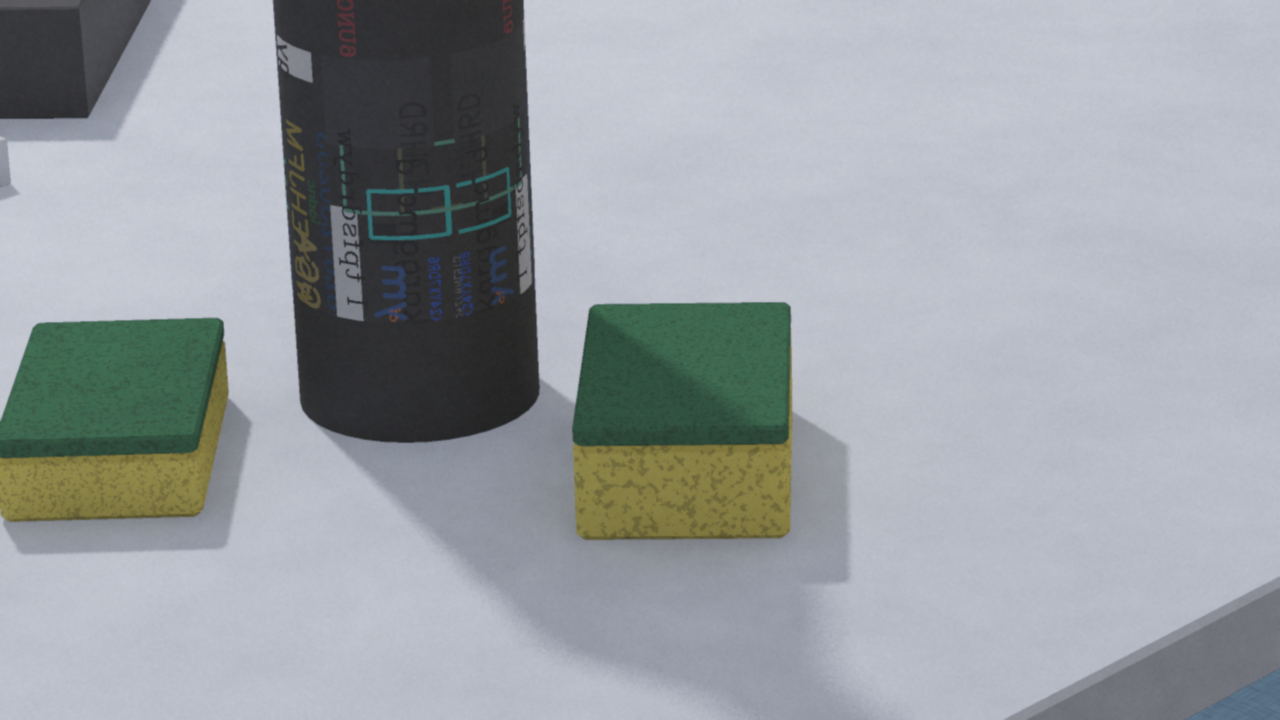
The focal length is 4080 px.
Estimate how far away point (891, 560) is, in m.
1.170
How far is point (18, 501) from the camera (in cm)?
120.7
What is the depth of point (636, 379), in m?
1.204
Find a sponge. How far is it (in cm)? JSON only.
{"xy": [684, 422], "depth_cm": 117.4}
